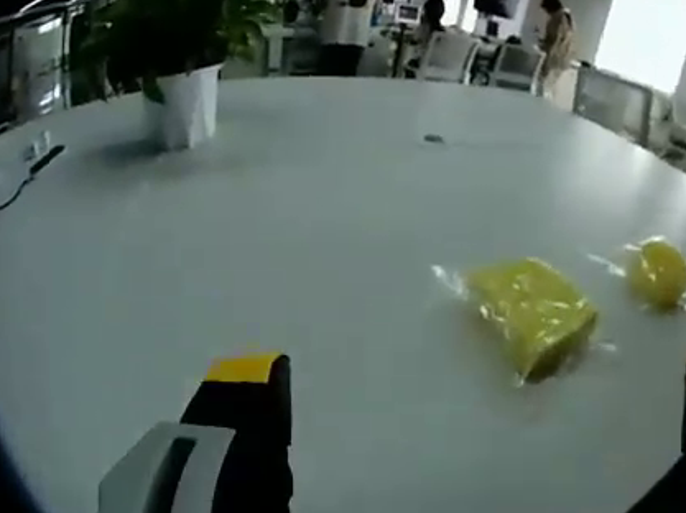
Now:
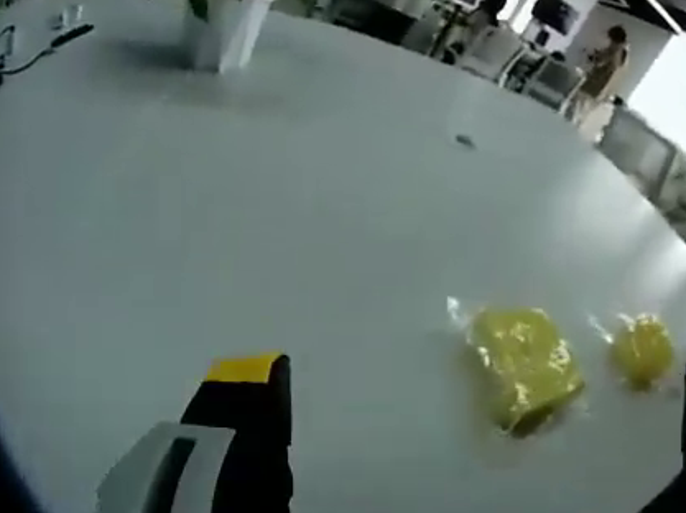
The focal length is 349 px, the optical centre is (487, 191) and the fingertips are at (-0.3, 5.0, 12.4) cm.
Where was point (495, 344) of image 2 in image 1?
[490, 296]
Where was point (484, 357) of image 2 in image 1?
[483, 311]
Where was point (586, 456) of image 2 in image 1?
[619, 387]
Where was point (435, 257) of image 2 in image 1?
[424, 242]
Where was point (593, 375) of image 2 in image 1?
[609, 308]
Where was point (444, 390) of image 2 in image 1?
[454, 353]
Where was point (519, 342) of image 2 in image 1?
[516, 290]
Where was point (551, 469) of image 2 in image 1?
[583, 407]
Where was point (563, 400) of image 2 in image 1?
[579, 336]
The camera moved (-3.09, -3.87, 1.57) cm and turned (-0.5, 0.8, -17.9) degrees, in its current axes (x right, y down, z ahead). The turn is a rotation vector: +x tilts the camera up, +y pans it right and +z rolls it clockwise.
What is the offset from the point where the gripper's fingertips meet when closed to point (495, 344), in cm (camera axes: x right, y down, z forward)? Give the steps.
Same point in image 1: (490, 296)
Lens distortion: too large to triangulate
Estimated depth ≈ 24.8 cm
Right of the camera ≈ 0.6 cm
Down from the camera ≈ 11.7 cm
Offset = (right, down, depth) - fingertips = (0.6, 11.7, 24.8) - (-0.3, 5.0, 12.4) = (0.9, 6.7, 12.4) cm
Between the fingers? no
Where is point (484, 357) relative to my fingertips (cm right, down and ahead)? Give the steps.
Same point in image 1: (483, 311)
Lens distortion: too large to triangulate
Estimated depth ≈ 24.5 cm
Right of the camera ≈ -0.3 cm
Down from the camera ≈ 12.7 cm
Offset = (right, down, depth) - fingertips = (-0.3, 12.7, 24.5) - (-0.3, 5.0, 12.4) = (0.0, 7.7, 12.1) cm
Between the fingers? no
